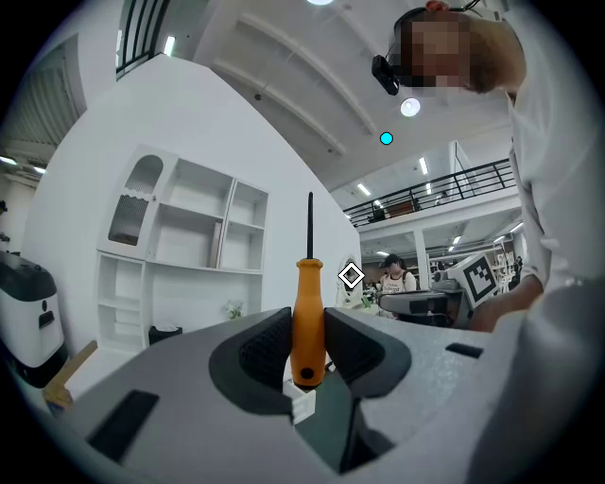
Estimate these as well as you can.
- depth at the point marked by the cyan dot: 12.7 feet.
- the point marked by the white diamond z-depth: 6.9 feet.
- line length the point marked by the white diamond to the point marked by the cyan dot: 15.9 feet.
